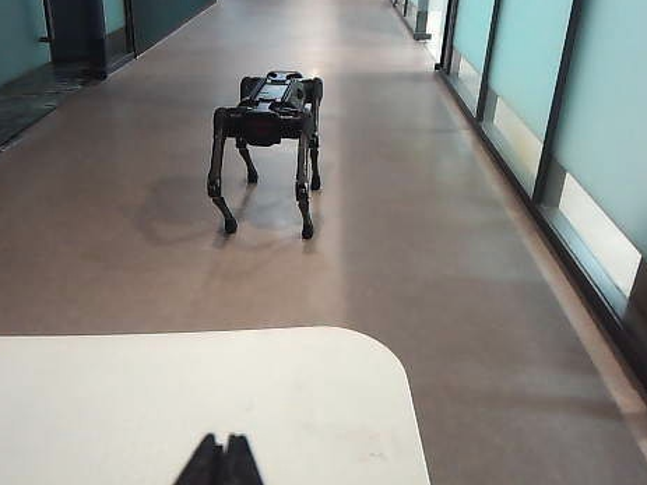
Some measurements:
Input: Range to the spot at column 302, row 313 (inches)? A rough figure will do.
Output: 72 inches.
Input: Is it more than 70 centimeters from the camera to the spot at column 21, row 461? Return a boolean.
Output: False
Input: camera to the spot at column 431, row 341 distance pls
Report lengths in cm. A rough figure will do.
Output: 174 centimeters.
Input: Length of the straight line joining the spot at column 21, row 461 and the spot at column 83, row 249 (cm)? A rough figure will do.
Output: 190 centimeters.
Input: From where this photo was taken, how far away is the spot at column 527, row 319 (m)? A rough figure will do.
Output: 1.86 meters.
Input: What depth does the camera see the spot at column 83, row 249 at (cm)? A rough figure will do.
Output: 209 centimeters.
